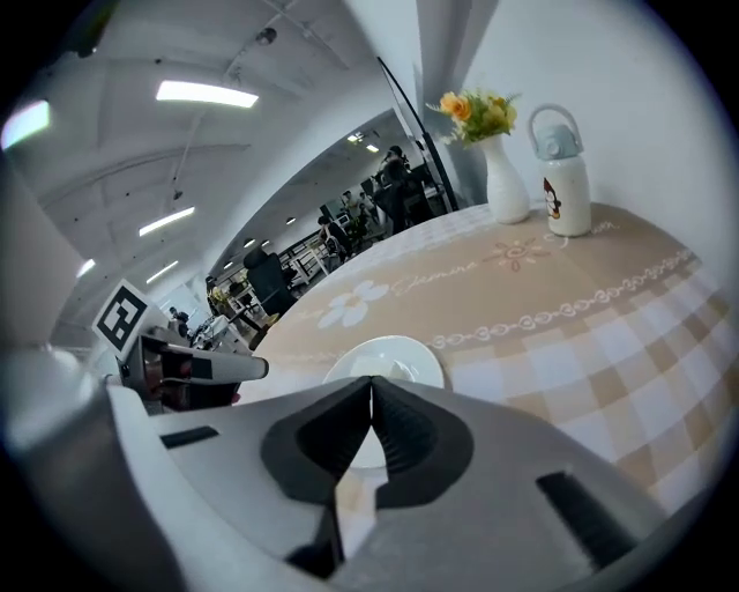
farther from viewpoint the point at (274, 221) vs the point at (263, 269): the point at (274, 221)
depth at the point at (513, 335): 147 mm
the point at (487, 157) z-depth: 289 mm
